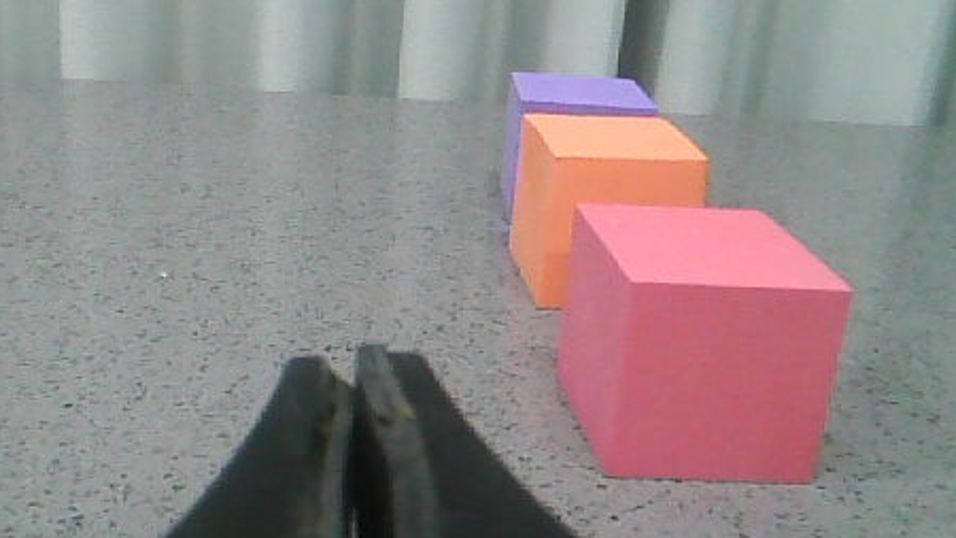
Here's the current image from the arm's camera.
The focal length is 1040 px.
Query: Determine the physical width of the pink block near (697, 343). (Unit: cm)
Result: Approximately 8.1 cm.
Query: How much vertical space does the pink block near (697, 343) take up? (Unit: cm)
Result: Its top is 6.1 cm up.
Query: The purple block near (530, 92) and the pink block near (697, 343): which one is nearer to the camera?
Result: The pink block is in front.
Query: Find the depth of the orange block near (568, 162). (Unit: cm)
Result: Depth: 37.9 cm.
